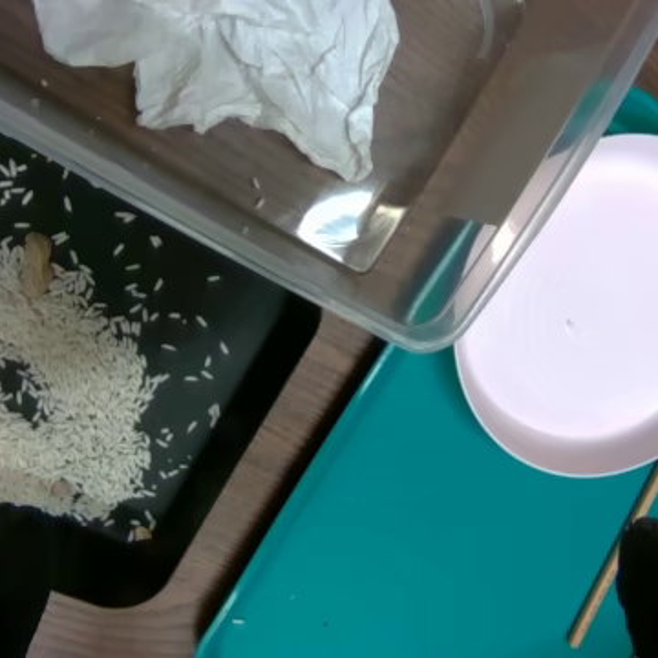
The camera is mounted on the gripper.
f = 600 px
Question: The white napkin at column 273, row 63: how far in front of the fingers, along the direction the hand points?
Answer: Looks like 0.217 m.

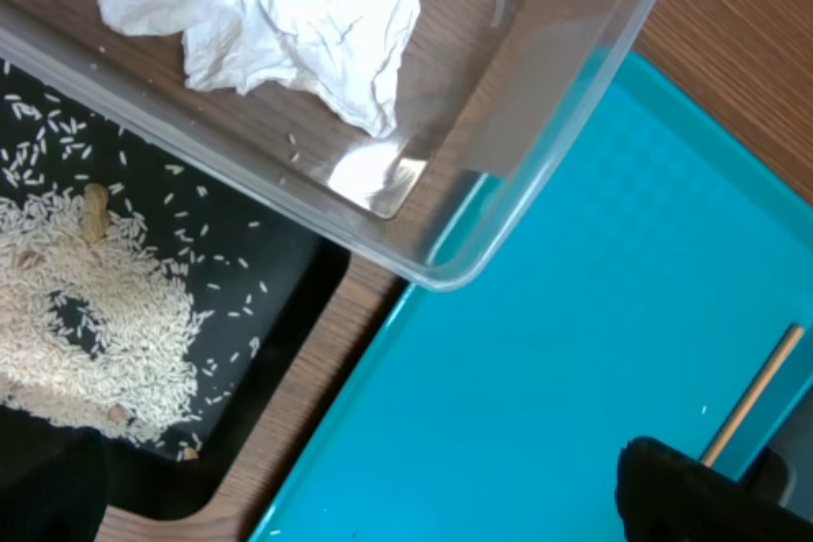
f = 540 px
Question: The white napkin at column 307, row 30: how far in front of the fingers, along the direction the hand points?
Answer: Looks like 0.217 m.

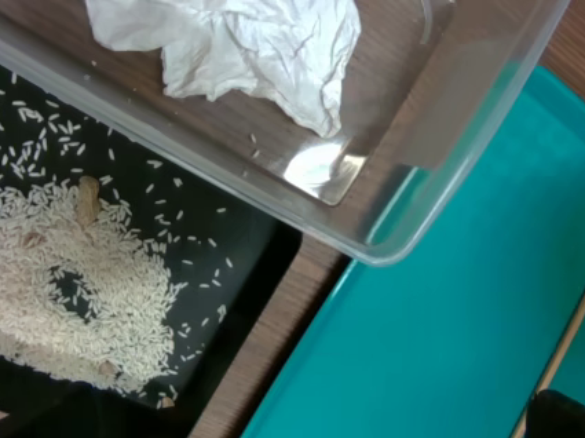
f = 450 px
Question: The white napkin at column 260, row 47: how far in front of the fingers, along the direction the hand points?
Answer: Looks like 0.216 m.

